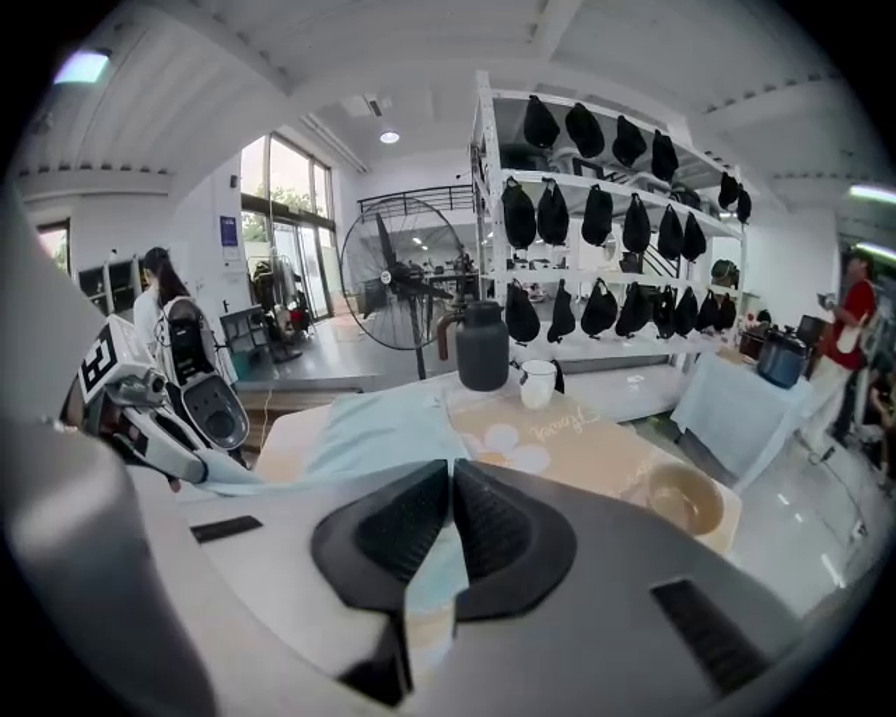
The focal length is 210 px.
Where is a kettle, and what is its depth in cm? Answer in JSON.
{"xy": [483, 336], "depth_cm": 46.2}
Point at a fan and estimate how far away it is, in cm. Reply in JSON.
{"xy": [396, 300], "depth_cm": 108.2}
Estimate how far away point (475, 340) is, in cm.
46.3
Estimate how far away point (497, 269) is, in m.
0.816
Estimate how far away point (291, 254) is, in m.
3.449
